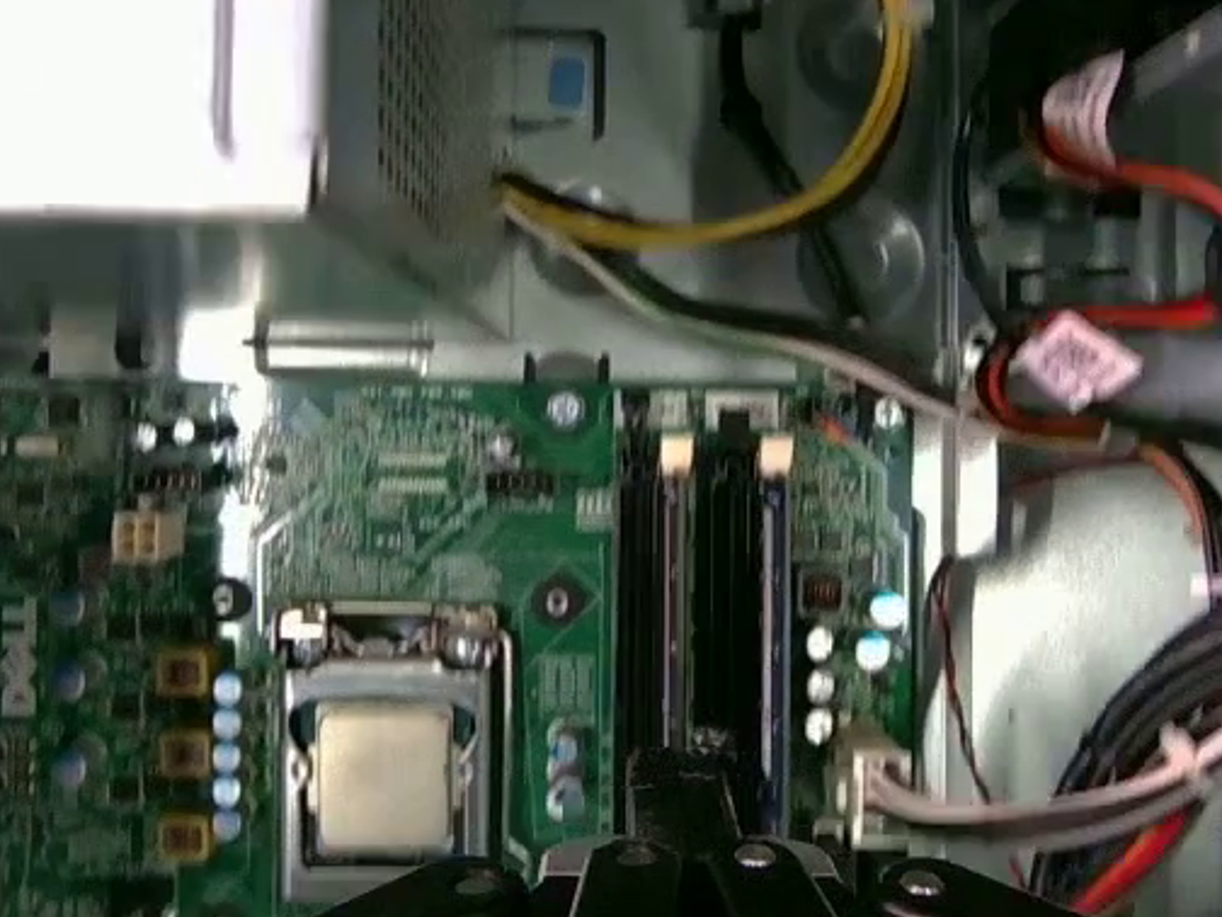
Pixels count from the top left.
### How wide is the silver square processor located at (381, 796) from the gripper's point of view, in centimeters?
3.0 centimeters

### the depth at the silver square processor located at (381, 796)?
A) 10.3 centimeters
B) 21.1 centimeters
B) 21.1 centimeters

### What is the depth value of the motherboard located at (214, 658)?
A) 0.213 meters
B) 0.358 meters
A) 0.213 meters

